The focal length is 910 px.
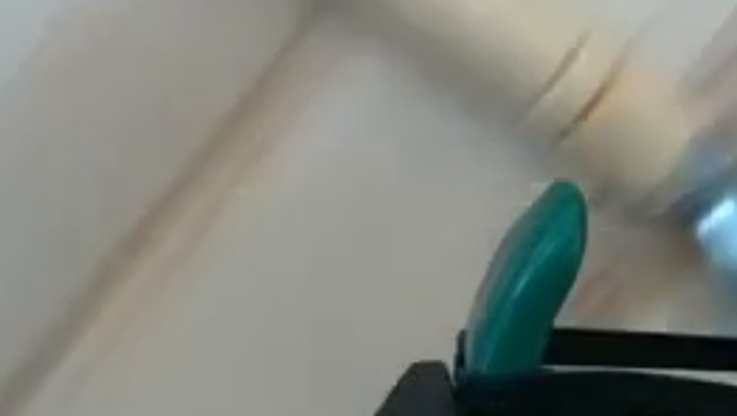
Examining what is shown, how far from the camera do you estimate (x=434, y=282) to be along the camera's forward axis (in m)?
0.159

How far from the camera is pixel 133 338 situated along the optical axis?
15.7 cm

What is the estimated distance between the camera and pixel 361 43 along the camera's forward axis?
154mm

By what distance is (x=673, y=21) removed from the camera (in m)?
0.158

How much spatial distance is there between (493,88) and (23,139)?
0.078 meters

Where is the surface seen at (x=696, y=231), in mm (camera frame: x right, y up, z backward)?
(57, -4, -157)

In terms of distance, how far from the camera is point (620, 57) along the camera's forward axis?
15.6 centimetres

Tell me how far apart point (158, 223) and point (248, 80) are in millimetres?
29

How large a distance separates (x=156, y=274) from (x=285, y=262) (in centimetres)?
2.2

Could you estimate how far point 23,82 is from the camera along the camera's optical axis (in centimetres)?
15.4

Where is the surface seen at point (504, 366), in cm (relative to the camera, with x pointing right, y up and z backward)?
(1.5, -1.7, -9.9)

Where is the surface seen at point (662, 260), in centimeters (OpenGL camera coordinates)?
(5.2, -0.9, -15.9)

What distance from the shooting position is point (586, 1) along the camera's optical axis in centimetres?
15.7

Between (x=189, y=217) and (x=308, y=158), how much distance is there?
22 millimetres

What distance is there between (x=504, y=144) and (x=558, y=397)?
0.233 feet

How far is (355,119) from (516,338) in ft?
0.217

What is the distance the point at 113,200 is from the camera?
155mm

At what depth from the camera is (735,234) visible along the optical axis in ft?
0.510
